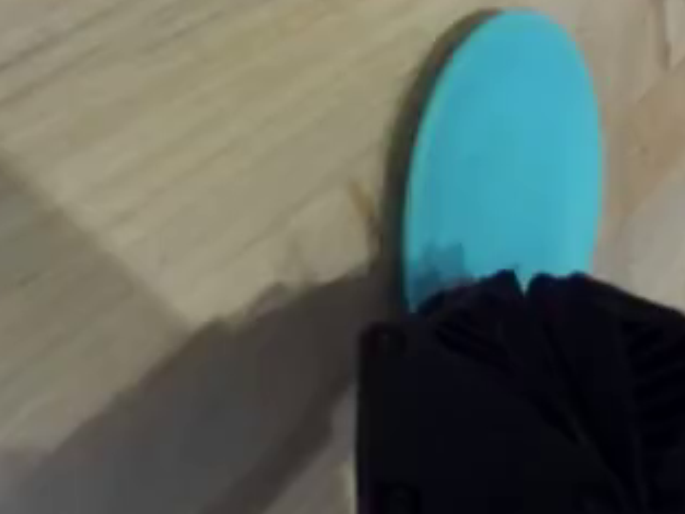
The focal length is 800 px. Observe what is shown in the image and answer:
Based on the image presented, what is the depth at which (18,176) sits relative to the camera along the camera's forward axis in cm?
12.5

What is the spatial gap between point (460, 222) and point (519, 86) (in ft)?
0.153

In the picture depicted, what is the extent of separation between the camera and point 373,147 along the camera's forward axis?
0.631 feet

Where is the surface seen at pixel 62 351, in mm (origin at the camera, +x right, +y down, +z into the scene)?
(-47, 16, 135)

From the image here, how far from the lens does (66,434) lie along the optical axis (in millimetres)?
138

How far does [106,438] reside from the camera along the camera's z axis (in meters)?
0.145

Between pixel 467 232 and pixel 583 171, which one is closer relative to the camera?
pixel 467 232

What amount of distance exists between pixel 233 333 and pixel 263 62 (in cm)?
5.6

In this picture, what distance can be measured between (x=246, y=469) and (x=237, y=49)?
0.292 feet

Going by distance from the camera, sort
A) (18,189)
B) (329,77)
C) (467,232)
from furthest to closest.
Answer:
(467,232) → (329,77) → (18,189)

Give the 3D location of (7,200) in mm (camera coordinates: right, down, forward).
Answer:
(-52, -9, 124)

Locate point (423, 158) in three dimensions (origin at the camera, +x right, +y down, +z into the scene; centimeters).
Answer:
(2.0, -2.5, 19.7)

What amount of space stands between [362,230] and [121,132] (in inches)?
2.85

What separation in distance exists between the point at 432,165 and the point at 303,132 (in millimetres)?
43

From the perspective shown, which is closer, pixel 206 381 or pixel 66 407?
pixel 66 407

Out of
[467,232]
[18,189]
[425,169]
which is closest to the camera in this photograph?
[18,189]

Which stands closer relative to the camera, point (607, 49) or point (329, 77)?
point (329, 77)

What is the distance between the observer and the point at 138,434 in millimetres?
150

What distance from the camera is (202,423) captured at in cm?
16.2

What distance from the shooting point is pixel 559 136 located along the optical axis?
25.6cm

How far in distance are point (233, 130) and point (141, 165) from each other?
0.023 meters

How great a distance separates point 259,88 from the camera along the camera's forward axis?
161 millimetres

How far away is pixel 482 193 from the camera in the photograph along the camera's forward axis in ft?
0.742
